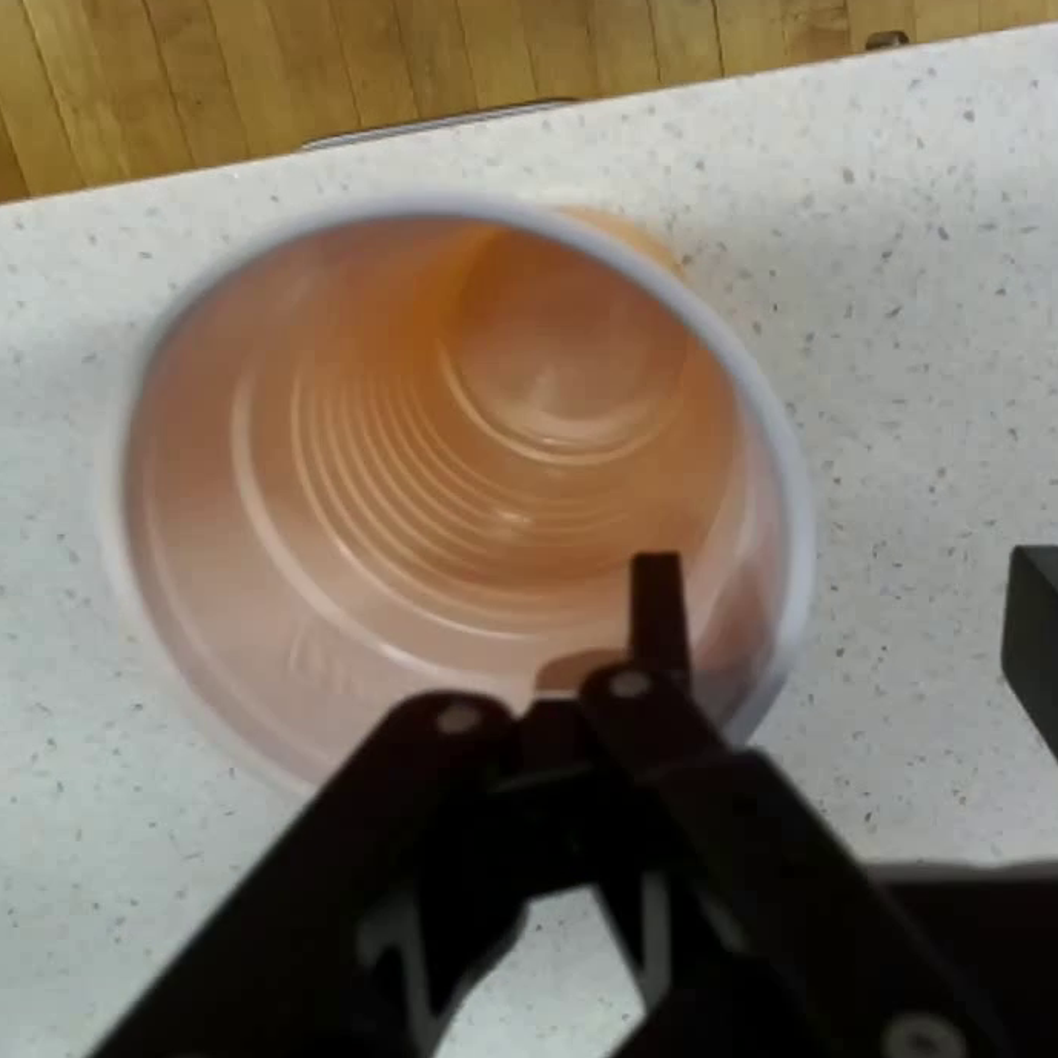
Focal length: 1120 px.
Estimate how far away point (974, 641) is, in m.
0.27
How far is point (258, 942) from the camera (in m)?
0.09
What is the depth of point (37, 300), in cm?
26.0
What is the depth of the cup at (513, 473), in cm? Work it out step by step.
Physical span ≈ 8.9 cm
Edges: (113, 516), (795, 444)
Span in the image = sqrt((795 - 113)^2 + (516 - 444)^2) = 686 px
Distance = focal length * physical span / span in the image = 1120 * 8.9 / 686 = 14.5 cm
